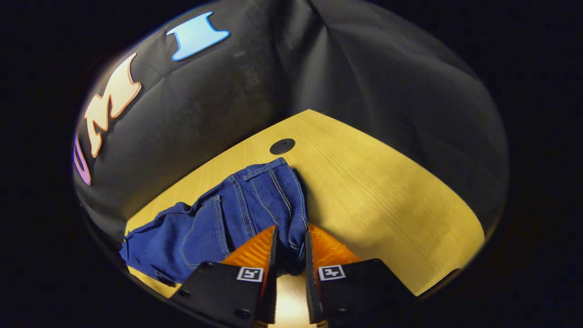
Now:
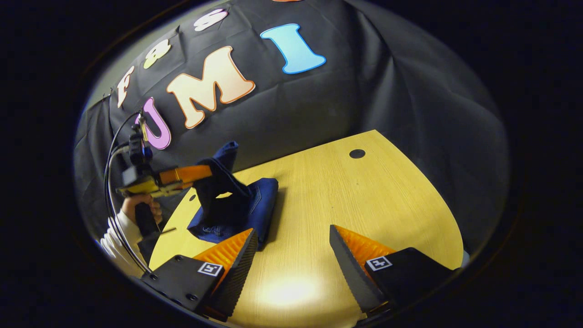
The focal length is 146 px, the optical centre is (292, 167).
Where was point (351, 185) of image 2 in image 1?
hidden
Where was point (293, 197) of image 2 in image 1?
hidden
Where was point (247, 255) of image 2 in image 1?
on the gripper
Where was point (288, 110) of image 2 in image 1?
[177, 105]
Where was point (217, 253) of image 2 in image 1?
on the gripper
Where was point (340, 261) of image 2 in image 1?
on the gripper
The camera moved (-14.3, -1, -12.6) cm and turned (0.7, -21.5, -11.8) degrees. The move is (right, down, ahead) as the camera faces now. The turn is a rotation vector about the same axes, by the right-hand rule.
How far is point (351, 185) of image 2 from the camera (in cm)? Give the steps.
In image 1: hidden, so can't triangulate
Depth by eye ~ 37.2 cm
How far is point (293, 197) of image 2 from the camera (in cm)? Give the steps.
In image 1: hidden, so can't triangulate
Depth by eye ~ 43.0 cm
